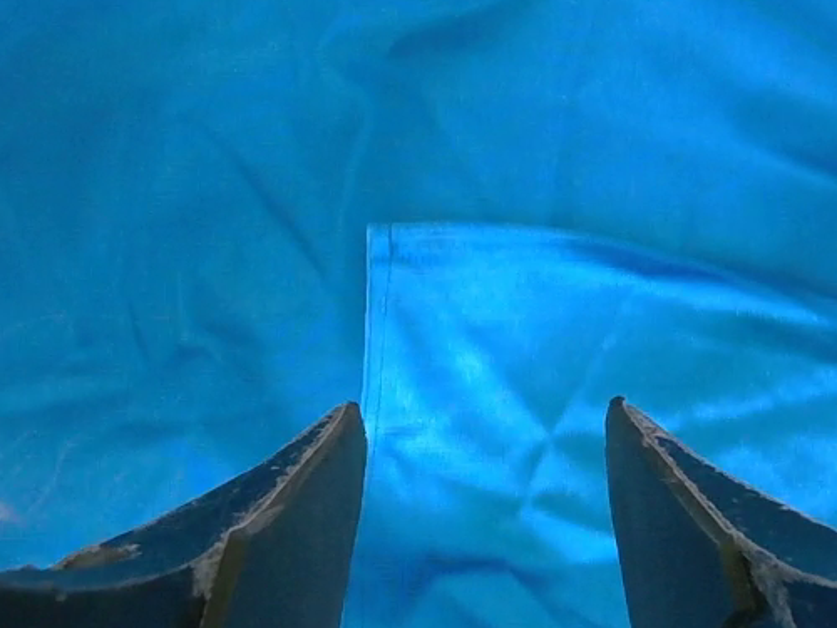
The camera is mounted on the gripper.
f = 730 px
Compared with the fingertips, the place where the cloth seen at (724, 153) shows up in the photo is higher.
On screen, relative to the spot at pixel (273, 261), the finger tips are lower.
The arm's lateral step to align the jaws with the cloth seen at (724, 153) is 0.076 m to the right.
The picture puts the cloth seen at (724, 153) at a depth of 0.231 m.
